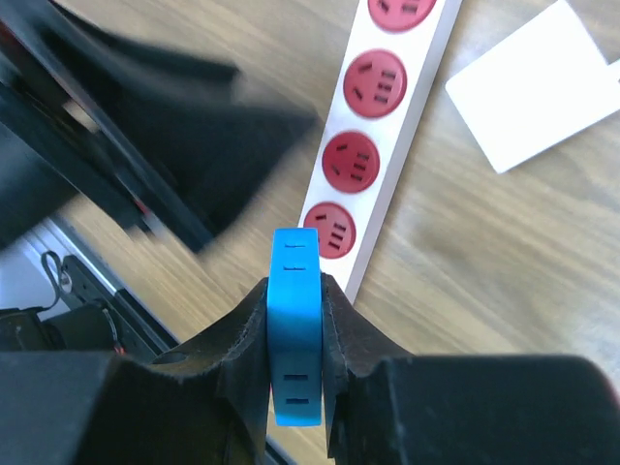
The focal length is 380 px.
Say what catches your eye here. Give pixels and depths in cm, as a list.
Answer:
- blue plug (297,320): 11.3 cm

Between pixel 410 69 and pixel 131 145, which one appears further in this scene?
pixel 410 69

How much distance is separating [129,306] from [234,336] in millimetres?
389

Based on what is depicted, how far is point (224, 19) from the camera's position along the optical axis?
0.920 ft

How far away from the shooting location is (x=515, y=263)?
21.4 centimetres

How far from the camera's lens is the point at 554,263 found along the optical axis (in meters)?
0.204

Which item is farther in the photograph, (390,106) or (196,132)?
(390,106)

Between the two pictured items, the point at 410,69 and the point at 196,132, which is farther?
the point at 410,69

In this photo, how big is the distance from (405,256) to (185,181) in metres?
0.152

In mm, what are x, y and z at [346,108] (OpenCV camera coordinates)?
(20, -72, 218)

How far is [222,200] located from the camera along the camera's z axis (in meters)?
0.155

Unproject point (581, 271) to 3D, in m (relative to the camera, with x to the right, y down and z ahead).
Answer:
(0.141, 0.019, 0.198)

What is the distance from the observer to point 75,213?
44.9cm

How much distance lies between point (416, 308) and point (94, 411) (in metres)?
0.239

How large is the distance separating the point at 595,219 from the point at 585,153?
33 mm

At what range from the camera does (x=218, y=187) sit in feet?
0.504

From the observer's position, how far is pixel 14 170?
0.136 m

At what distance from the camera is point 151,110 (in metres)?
0.129
